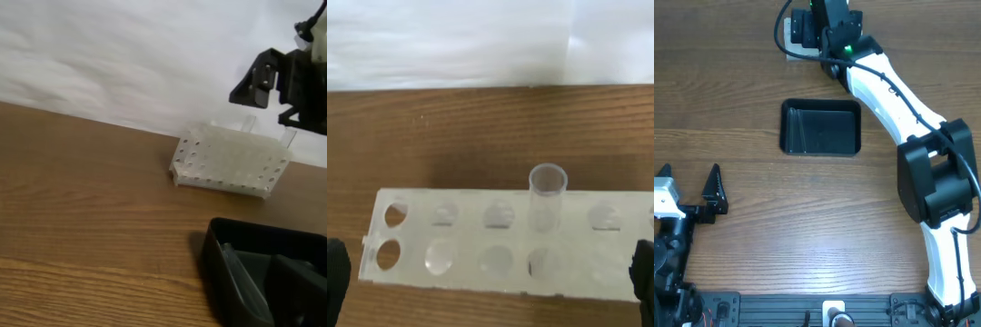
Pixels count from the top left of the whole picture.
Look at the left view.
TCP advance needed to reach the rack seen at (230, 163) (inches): 14.4
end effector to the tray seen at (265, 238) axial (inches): 9.0
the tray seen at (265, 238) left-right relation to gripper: right
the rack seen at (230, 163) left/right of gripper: right
